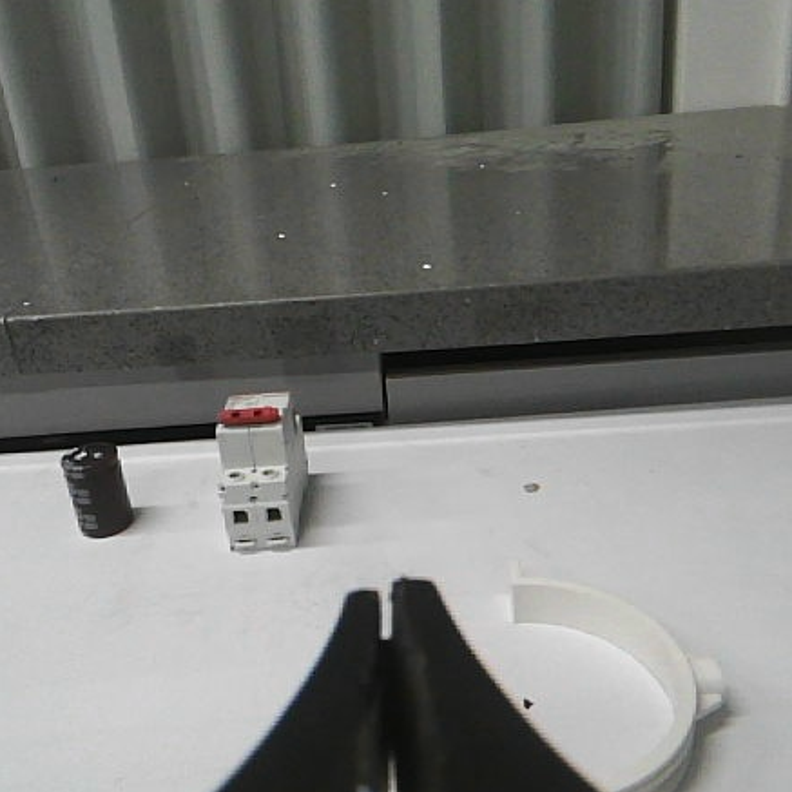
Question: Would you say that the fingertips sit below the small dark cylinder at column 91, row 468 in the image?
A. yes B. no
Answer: A

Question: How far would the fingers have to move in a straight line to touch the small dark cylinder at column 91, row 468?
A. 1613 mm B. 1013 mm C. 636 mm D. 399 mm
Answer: D

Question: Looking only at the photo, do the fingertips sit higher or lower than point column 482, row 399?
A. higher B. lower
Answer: B

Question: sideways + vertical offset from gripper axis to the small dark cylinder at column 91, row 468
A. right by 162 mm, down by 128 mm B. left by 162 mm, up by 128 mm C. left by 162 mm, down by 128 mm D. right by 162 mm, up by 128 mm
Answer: C

